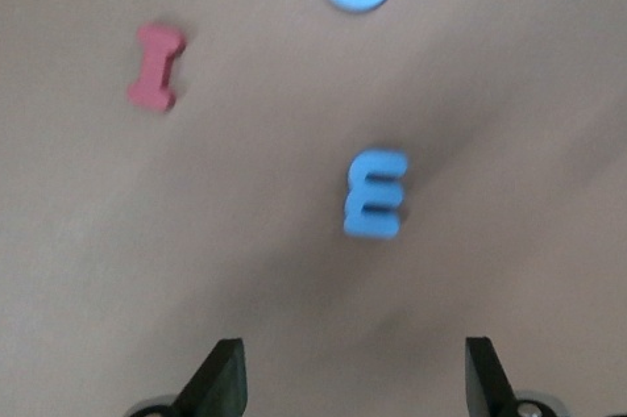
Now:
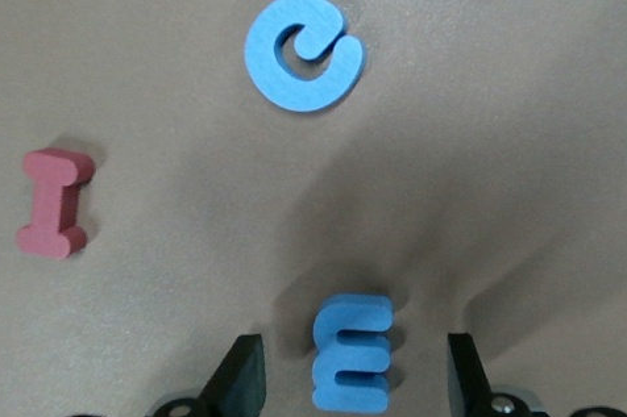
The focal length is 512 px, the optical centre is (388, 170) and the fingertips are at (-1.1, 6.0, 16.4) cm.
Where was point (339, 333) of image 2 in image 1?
[367, 177]
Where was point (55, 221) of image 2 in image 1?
[157, 81]
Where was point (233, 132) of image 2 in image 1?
[298, 22]
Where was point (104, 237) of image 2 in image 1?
[190, 98]
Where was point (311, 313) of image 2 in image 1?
[347, 162]
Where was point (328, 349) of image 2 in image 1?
[358, 189]
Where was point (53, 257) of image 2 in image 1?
[153, 108]
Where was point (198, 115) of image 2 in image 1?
[272, 6]
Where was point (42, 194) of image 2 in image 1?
[149, 58]
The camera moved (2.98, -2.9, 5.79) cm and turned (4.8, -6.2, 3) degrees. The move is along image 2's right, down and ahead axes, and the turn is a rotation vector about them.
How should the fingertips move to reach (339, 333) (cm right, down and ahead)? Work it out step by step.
In image 1: (367, 177)
Lens distortion: small
With the camera's turn undone = (367, 177) rotated by (-4.8, 6.2, -3) degrees = (424, 220)
Shift in y = 220 − 333 = -113 px
Pixels from centre = 220 − 170 = 50 px
Depth = (focal length × move down − pixels from centre × move ahead) ÷ shift = (512 × (-2.9) − 50 × 5.79) ÷ (-113) = (-1484.8 − 289.5) ÷ (-113) = -1774.3 ÷ (-113) = 15.7 cm
Right of the camera = (x − centre x) × depth ÷ focal length = (339 − 388) × 15.7 ÷ 512 = -1.5 cm
Down from the camera = (y − centre y) × depth ÷ focal length = (333 − 170) × 15.7 ÷ 512 = 5.0 cm
Offset = (right, down, depth) − fingertips = (-1.5, 5.0, 15.7) − (-1.1, 6.0, 16.4) = (-0.4, -1.0, -0.7) cm
Between the fingers? maybe
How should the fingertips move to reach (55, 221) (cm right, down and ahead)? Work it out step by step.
In image 1: (157, 81)
Lens distortion: small
With the camera's turn undone = (157, 81) rotated by (-4.8, 6.2, -3) degrees = (220, 138)
Shift in x = 220 − 55 = 165 px
Pixels from centre = 220 − 388 = -168 px
Depth = (focal length × move right − pixels from centre × move ahead) ÷ shift = (512 × 2.98 − (-168) × 5.79) ÷ 165 = (1525.76 − (-972.72)) ÷ 165 = 2498.48 ÷ 165 = 15.1 cm
Right of the camera = (x − centre x) × depth ÷ focal length = (55 − 388) × 15.1 ÷ 512 = -9.8 cm
Down from the camera = (y − centre y) × depth ÷ focal length = (221 − 170) × 15.1 ÷ 512 = 1.5 cm
Offset = (right, down, depth) − fingertips = (-9.8, 1.5, 15.1) − (-1.1, 6.0, 16.4) = (-8.7, -4.5, -1.3) cm
Between the fingers? no
